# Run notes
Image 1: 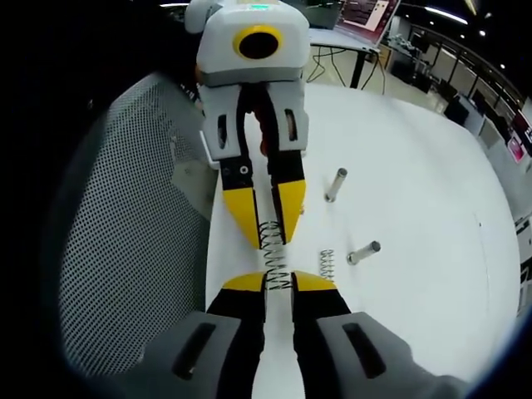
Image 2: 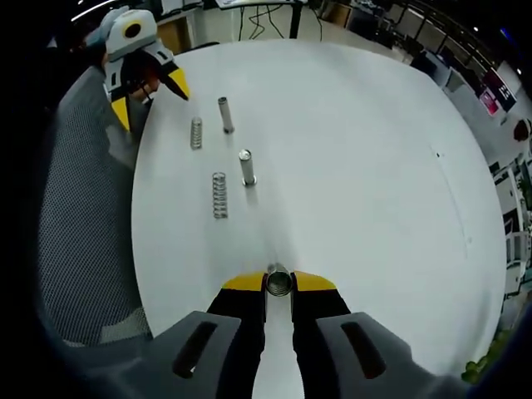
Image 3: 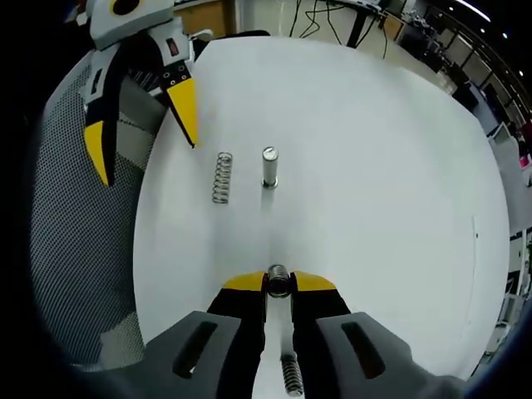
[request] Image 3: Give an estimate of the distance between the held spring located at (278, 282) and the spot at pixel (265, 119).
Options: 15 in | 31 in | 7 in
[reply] 7 in
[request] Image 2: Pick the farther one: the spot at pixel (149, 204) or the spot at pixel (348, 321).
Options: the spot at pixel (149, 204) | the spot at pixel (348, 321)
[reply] the spot at pixel (149, 204)
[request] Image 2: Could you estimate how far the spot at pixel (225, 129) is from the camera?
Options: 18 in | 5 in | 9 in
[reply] 9 in
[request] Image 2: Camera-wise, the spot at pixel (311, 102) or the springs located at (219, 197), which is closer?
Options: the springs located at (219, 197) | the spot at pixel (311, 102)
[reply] the springs located at (219, 197)
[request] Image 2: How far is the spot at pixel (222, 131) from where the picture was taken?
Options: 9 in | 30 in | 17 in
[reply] 9 in
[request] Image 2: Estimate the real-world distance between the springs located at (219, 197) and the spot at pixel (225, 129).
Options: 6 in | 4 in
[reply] 4 in
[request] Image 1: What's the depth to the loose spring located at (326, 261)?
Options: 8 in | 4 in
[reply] 8 in
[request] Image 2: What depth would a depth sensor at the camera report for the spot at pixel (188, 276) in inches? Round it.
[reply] 7 in.
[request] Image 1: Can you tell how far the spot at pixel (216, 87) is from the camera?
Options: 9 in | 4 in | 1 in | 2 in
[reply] 4 in
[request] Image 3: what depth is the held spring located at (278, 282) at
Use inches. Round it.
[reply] 4 in.
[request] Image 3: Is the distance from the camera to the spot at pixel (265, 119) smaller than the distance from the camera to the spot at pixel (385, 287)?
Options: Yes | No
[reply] No
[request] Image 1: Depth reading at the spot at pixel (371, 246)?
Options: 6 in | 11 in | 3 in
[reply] 6 in
